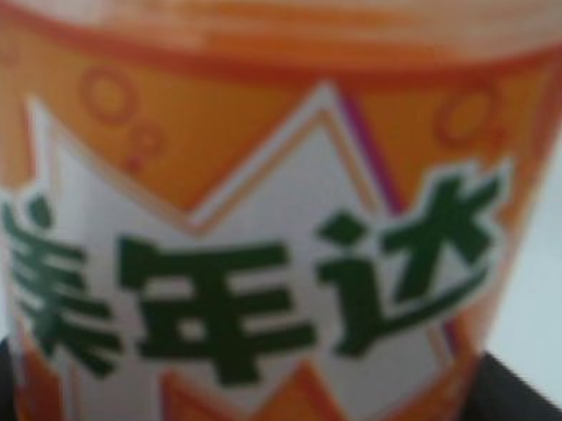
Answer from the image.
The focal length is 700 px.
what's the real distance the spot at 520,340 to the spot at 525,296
about 0.019 meters
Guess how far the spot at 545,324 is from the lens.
about 0.228 meters
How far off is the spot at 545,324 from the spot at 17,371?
about 0.178 meters
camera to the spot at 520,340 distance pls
about 0.223 meters
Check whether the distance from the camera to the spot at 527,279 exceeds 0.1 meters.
yes
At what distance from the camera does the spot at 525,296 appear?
about 0.237 meters
